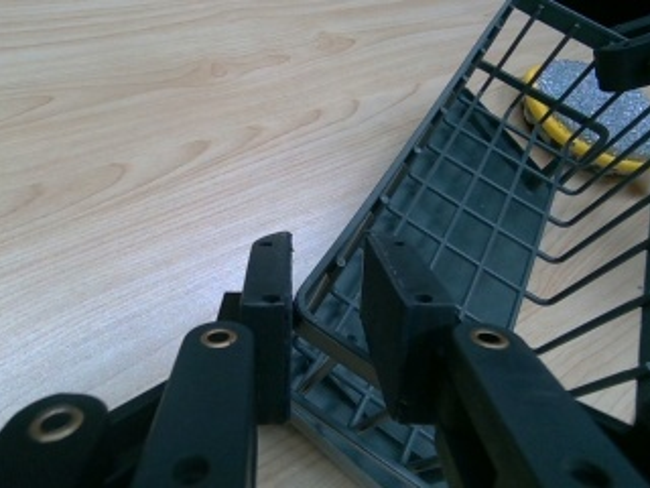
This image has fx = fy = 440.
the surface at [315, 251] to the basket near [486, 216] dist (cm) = 9.0
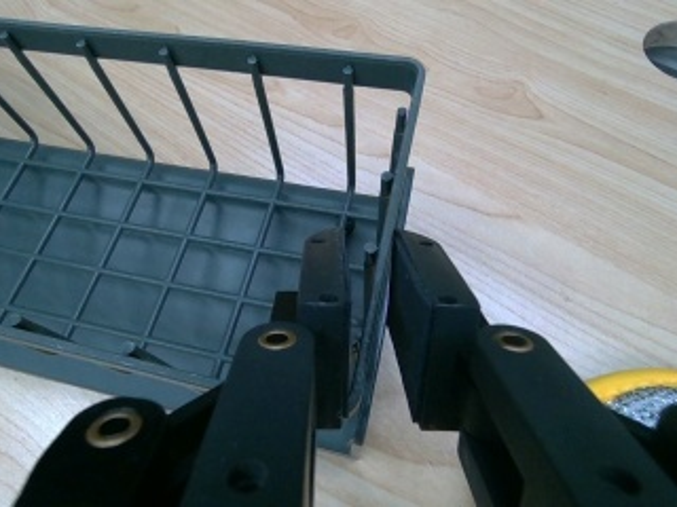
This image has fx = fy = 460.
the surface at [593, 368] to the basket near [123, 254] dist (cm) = 19.2
